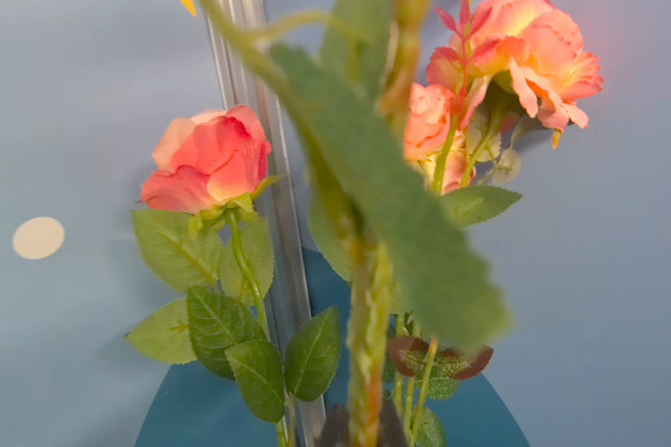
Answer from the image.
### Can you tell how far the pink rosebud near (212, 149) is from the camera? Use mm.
Estimated at 247 millimetres.

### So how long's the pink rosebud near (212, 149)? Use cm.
7.4 centimetres, roughly.

